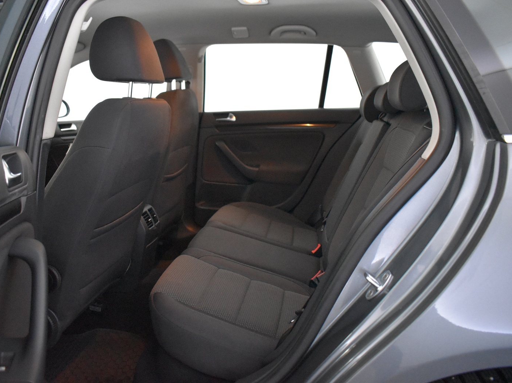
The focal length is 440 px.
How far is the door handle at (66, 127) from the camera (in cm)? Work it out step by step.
Endpoints: (58, 127), (76, 126)
Real span ≈ 10.4 cm
Span in pixels = √((76 − 58)² + (127 − 126)²) = 18 px
Depth = focal length × real span / span in pixels = 440 × 10.4 / 18 = 254.2 cm
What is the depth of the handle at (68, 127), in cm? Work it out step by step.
Endpoints: (58, 127), (76, 126)
Real span ≈ 10.8 cm
Span in pixels = √((76 − 58)² + (127 − 126)²) = 18 px
Depth = focal length × real span / span in pixels = 440 × 10.8 / 18 = 264.0 cm
